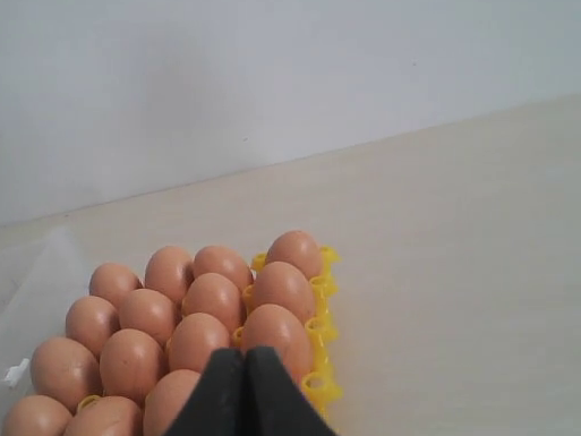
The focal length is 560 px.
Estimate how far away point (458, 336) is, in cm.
37.8
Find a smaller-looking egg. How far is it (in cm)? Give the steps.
Position in the image: (168, 398)
Edge pixels: (144, 430), (189, 370)
Size in the image = √((189 − 144)² + (430 − 370)²) = 75 px
Physical size ≈ 4.0 cm
Distance from the camera = focal length × physical size / size in the image = 560 × 4.0 / 75 = 29.9 cm
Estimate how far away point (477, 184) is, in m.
0.532
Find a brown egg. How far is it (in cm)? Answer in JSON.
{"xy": [35, 425], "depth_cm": 32.6}
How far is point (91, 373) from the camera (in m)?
0.374
